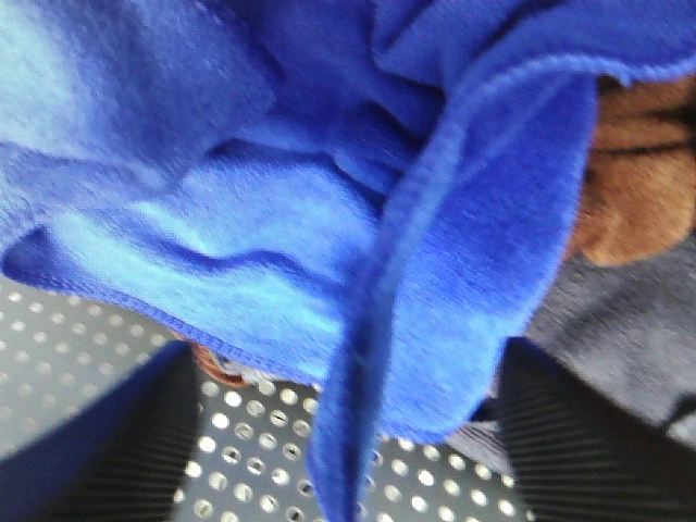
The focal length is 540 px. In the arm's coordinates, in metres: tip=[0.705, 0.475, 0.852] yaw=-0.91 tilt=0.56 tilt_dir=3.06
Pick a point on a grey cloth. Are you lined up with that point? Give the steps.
Grey cloth: at (609, 327)
Going straight down, the gripper lands at: (392, 281)
Error right in the picture ~ 0.058 m
Error up in the picture ~ -0.016 m
Picture right, in the arm's axes = (cos(yaw), sin(yaw)) = (cos(-0.91), sin(-0.91)) = (0.614, -0.790)
Picture up, in the arm's axes = (-sin(yaw), cos(yaw)) = (0.790, 0.614)
Move = error right * picture right + error up * picture up = 0.058 * (0.614, -0.790) + (-0.016) * (0.790, 0.614) = (0.023, -0.056) m
Target = tip + move = (0.705, 0.475) + (0.023, -0.056) = (0.728, 0.419) m
Length of the move = sqrt(0.023**2 + (-0.056)**2) = 0.061 m
Lined up (within 0.02 m)? 0.061 >= 0.02, so no
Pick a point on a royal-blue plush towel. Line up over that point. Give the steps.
Royal-blue plush towel: at (327, 218)
Going straight down, the gripper lands at: (392, 281)
Error right in the picture ~ -0.028 m
Error up in the picture ~ -0.004 m
Picture right, in the arm's axes = (cos(yaw), sin(yaw)) = (cos(-0.91), sin(-0.91)) = (0.614, -0.790)
Picture up, in the arm's axes = (-sin(yaw), cos(yaw)) = (0.790, 0.614)
Move = error right * picture right + error up * picture up = -0.028 * (0.614, -0.790) + (-0.004) * (0.790, 0.614) = (-0.020, 0.020) m
Target = tip + move = (0.705, 0.475) + (-0.020, 0.020) = (0.685, 0.495) m
Length of the move = sqrt((-0.020)**2 + 0.020**2) = 0.028 m
Lined up before moving (within 0.02 m)? 0.028 >= 0.02, so no
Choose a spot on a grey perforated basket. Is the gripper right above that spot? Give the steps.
Grey perforated basket: at (251, 458)
Going straight down, the gripper lands at: (392, 281)
Error right in the picture ~ -0.042 m
Error up in the picture ~ -0.099 m
Picture right, in the arm's axes = (cos(yaw), sin(yaw)) = (cos(-0.91), sin(-0.91)) = (0.614, -0.790)
Picture up, in the arm's axes = (-sin(yaw), cos(yaw)) = (0.790, 0.614)
Move = error right * picture right + error up * picture up = -0.042 * (0.614, -0.790) + (-0.099) * (0.790, 0.614) = (-0.104, -0.028) m
Target = tip + move = (0.705, 0.475) + (-0.104, -0.028) = (0.601, 0.447) m
Length of the move = sqrt((-0.104)**2 + (-0.028)**2) = 0.108 m
Lined up (within 0.02 m)? 0.108 >= 0.02, so no
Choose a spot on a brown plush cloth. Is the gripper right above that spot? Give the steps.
Brown plush cloth: at (636, 185)
Going straight down, the gripper lands at: (392, 281)
Error right in the picture ~ 0.050 m
Error up in the picture ~ 0.024 m
Picture right, in the arm's axes = (cos(yaw), sin(yaw)) = (cos(-0.91), sin(-0.91)) = (0.614, -0.790)
Picture up, in the arm's axes = (-sin(yaw), cos(yaw)) = (0.790, 0.614)
Move = error right * picture right + error up * picture up = 0.050 * (0.614, -0.790) + 0.024 * (0.790, 0.614) = (0.050, -0.025) m
Target = tip + move = (0.705, 0.475) + (0.050, -0.025) = (0.755, 0.450) m
Length of the move = sqrt(0.050**2 + (-0.025)**2) = 0.056 m
Lined up (within 0.02 m)? 0.056 >= 0.02, so no
